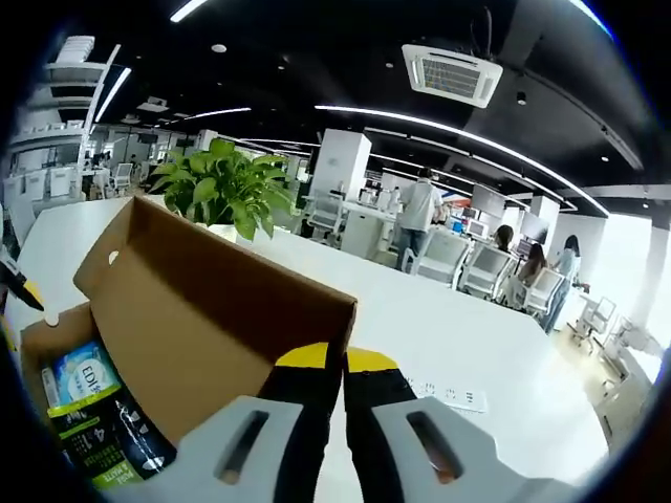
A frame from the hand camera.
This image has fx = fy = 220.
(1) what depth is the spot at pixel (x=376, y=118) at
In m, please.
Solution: 4.1 m.
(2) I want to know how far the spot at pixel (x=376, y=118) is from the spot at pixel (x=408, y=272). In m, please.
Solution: Best guess: 3.6 m.
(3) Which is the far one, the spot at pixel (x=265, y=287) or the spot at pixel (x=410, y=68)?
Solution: The spot at pixel (x=410, y=68).
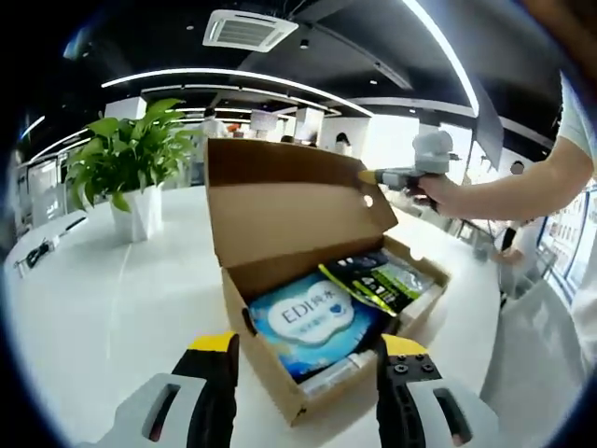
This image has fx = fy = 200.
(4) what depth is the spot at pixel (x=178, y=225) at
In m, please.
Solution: 0.5 m.
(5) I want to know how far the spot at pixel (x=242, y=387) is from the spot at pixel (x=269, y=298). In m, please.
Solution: Best guess: 0.1 m.
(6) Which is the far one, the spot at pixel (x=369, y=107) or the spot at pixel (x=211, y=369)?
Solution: The spot at pixel (x=369, y=107).
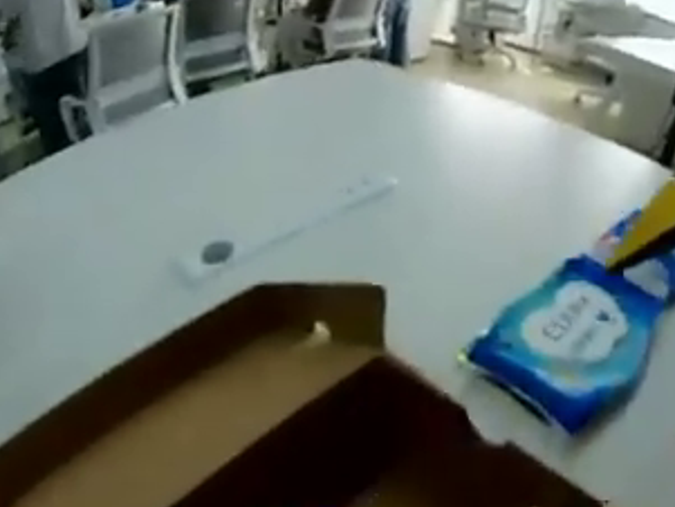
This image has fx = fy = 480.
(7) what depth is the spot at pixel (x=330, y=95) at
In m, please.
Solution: 0.9 m.
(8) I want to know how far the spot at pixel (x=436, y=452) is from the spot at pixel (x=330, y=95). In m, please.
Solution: Best guess: 0.8 m.
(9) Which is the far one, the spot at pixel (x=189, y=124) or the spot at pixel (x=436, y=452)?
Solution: The spot at pixel (x=189, y=124).
